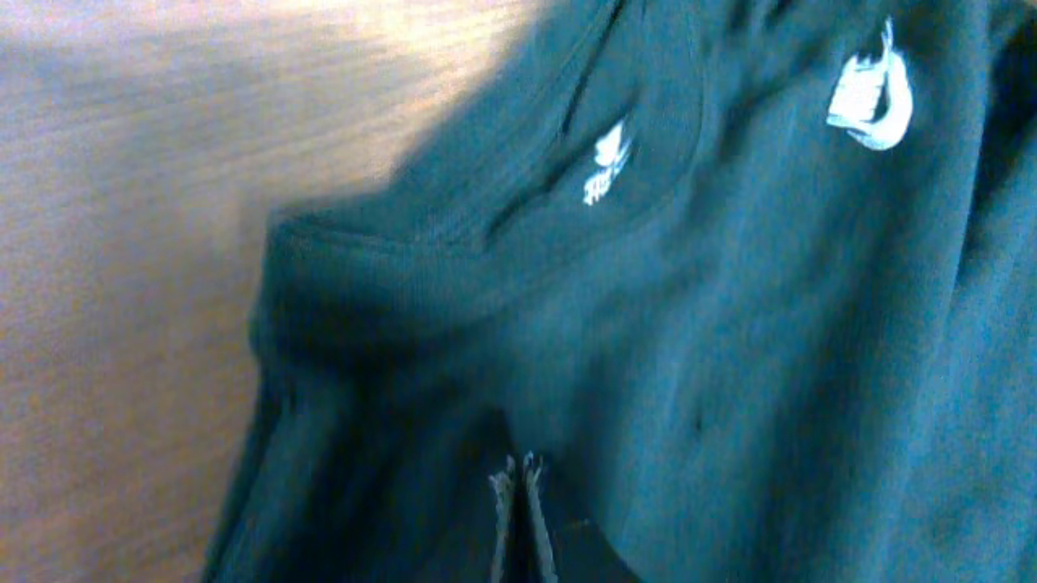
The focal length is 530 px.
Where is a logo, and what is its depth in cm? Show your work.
Position in the image: (872, 80)
Edges: (842, 70), (911, 95)
Apparent size = sqrt((911 - 842)**2 + (95 - 70)**2) = 73 px
True size ~ 2.3 cm
Distance = focal length * true size / apparent size = 530 * 2.3 / 73 = 16.7 cm
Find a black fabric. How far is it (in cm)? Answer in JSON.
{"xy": [742, 334], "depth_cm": 13.7}
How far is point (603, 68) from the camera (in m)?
0.15
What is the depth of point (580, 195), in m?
0.14
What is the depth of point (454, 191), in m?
0.13
